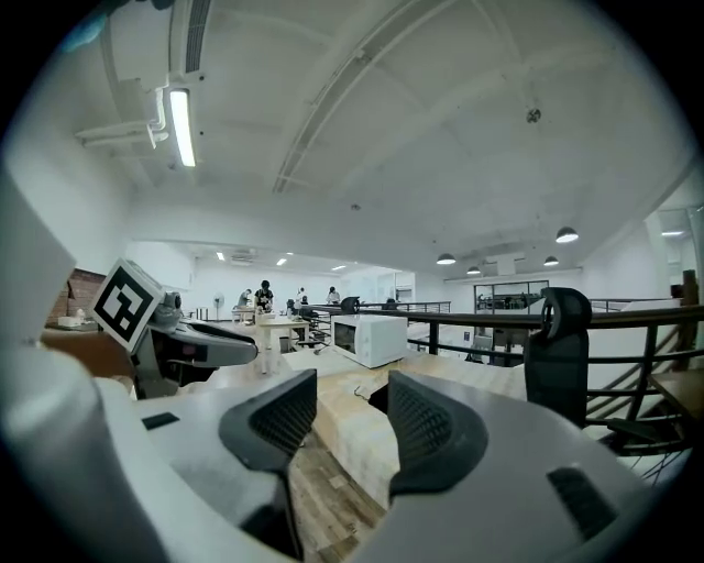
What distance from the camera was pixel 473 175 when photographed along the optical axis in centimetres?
236.7

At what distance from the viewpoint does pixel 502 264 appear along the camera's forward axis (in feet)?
14.654

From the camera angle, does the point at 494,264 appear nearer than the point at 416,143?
No

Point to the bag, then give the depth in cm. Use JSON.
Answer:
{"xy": [378, 397], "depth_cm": 52.5}

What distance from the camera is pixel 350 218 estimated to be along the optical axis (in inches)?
148.47

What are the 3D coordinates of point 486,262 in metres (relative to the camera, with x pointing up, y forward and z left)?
(0.934, 4.888, -4.747)

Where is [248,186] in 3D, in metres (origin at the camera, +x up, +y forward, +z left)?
(2.082, 2.746, 2.108)

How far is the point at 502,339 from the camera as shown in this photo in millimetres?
4768

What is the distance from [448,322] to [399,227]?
13.017 feet

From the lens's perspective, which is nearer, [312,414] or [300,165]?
[312,414]

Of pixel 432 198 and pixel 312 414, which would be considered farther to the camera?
pixel 432 198

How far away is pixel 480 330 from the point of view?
5.442m

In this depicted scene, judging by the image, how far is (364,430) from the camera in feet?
1.241

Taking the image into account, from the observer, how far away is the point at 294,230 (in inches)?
129.40

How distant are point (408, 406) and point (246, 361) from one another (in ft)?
0.600

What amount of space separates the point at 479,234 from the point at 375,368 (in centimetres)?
533.1

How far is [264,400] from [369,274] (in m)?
5.768

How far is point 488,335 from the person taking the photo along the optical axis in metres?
5.134
